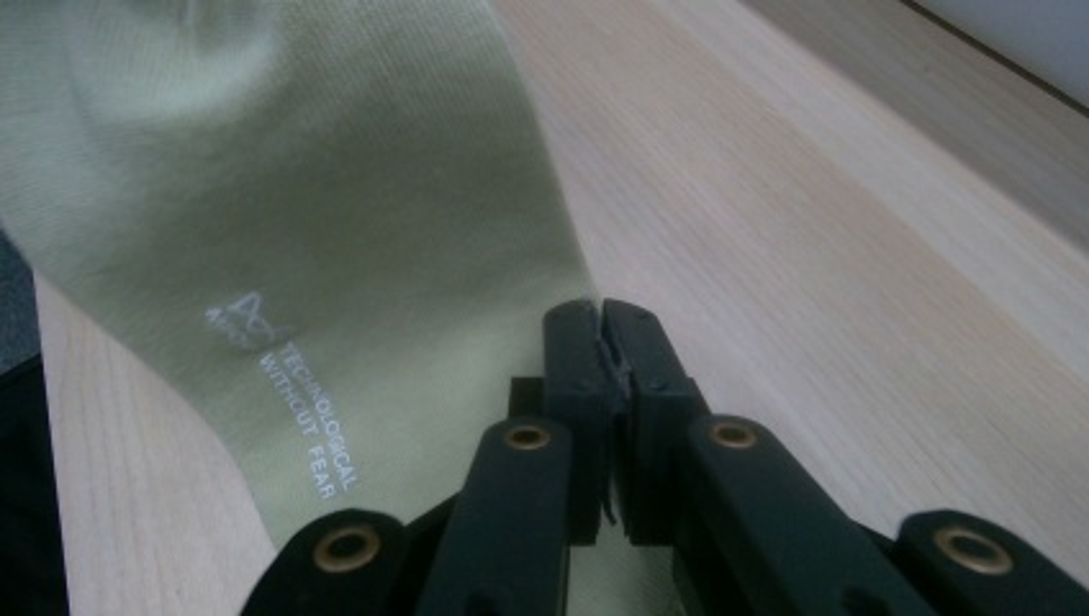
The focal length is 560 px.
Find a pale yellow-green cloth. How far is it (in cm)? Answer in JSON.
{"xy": [281, 198], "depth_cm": 11.1}
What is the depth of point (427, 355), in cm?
11.8
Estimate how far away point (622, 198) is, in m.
0.139
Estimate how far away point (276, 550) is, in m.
0.111
